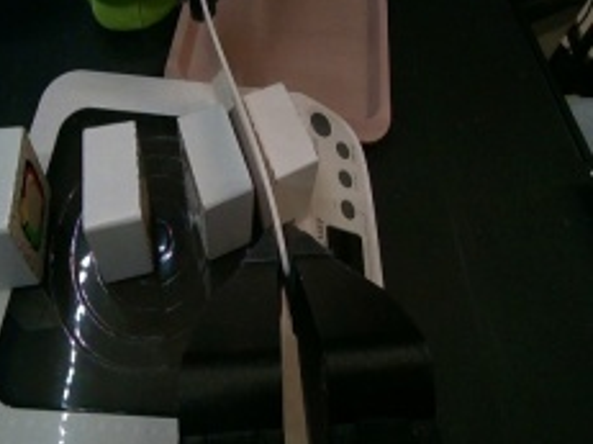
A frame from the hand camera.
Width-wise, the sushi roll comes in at 2.2 cm.
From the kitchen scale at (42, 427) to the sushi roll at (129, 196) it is 7.3 cm.
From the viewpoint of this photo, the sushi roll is 14.9 cm away.
